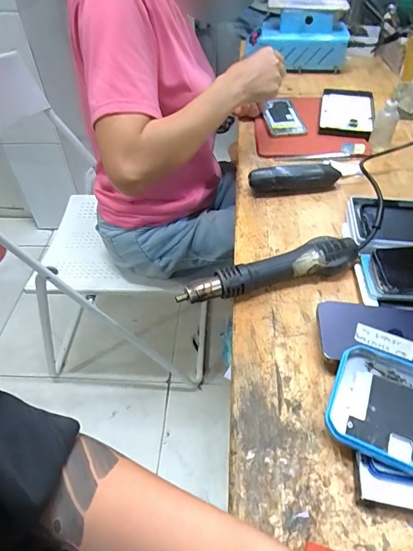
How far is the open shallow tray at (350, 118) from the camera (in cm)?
76.8
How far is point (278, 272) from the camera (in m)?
0.458
